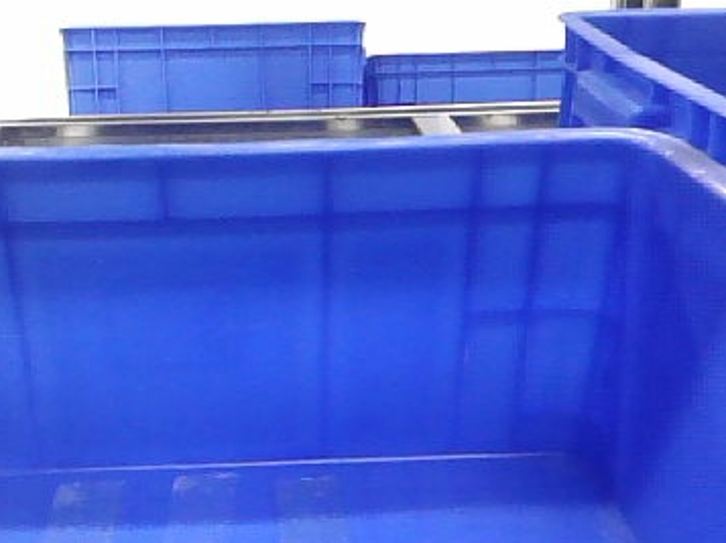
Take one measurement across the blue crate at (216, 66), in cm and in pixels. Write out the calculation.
Real size ≈ 32.3 cm
Opposite edges: (67, 72), (363, 63)
Size in the image = sqrt((363 - 67)^2 + (72 - 63)^2) = 296 px
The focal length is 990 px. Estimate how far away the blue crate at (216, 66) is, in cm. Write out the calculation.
Depth = focal length * real size / size in the image = 990 * 32.3 / 296 = 108.0 cm
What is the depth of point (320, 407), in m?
0.46
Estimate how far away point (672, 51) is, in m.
0.67
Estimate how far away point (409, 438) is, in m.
0.46
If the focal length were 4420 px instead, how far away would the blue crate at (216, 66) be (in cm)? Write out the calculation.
Depth = focal length * real size / size in the image = 4420 * 32.3 / 296 = 482.3 cm
